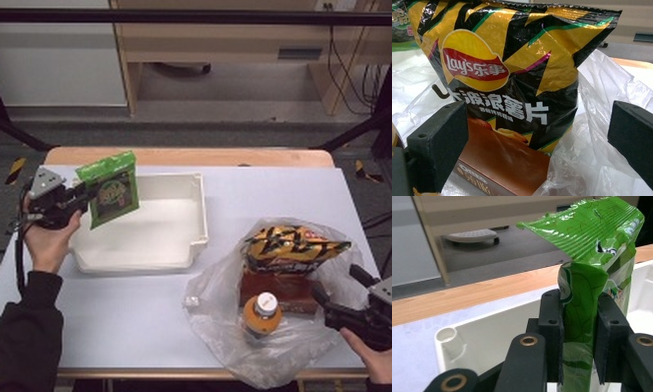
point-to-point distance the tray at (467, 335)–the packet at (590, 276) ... 16.7 cm
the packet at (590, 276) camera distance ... 7.7 cm
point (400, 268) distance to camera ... 128.9 cm
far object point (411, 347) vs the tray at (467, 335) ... point (411, 347)
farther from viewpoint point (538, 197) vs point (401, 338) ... point (538, 197)
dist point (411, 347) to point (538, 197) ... 124.8 cm
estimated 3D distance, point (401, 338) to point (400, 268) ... 112.9 cm
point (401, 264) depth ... 127.8 cm
